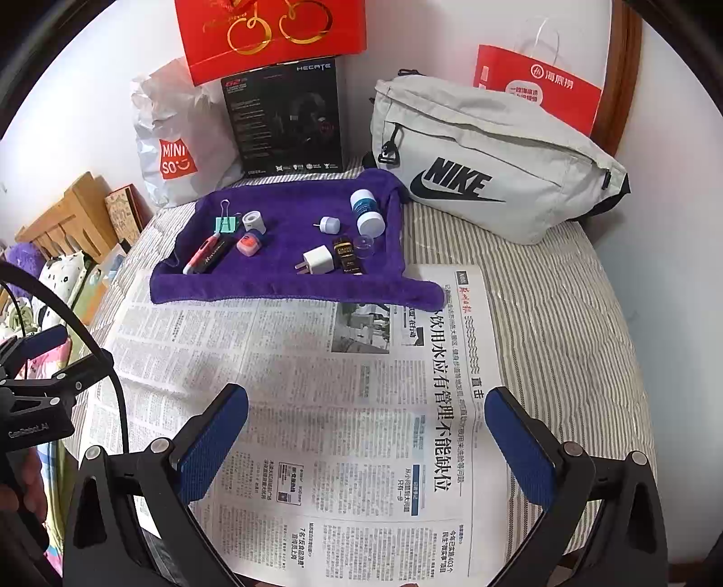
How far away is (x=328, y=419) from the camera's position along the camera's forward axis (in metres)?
0.24

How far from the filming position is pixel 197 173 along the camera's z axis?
41.1 centimetres

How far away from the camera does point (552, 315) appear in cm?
30.2

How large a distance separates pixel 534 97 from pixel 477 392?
47.0 centimetres

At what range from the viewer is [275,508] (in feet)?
0.63

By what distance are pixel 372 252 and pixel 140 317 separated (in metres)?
0.36

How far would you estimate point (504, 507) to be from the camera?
0.603ft

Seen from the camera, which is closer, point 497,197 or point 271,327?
point 271,327

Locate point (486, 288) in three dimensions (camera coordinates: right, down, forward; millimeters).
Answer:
(148, -24, 326)

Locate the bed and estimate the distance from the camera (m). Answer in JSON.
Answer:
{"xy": [564, 316], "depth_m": 0.301}

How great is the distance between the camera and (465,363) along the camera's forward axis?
0.27m

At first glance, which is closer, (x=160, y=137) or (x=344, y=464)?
(x=344, y=464)

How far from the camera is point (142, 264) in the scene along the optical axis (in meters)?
0.38

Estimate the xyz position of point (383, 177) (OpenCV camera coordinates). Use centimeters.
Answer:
(2.5, -20.2, 40.0)

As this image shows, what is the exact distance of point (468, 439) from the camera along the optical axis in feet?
0.74

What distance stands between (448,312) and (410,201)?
22.1cm

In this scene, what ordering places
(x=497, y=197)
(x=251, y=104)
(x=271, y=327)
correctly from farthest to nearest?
1. (x=251, y=104)
2. (x=497, y=197)
3. (x=271, y=327)

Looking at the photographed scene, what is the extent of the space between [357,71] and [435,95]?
189 millimetres
